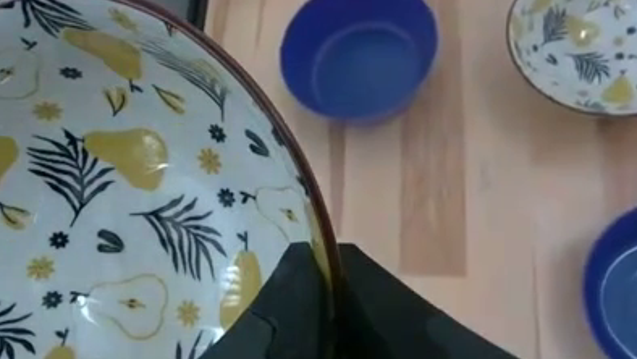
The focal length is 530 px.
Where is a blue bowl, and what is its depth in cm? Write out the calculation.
Pixel: (359, 44)
Endpoints: (295, 16), (422, 80)
Apparent size = sqrt((422 - 295)^2 + (80 - 16)^2) = 142 px
Real size: about 11.1 cm
Depth = focal length * real size / apparent size = 530 * 11.1 / 142 = 41.4 cm
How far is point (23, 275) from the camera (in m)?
0.15
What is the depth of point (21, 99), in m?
0.14
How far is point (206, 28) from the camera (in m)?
0.49
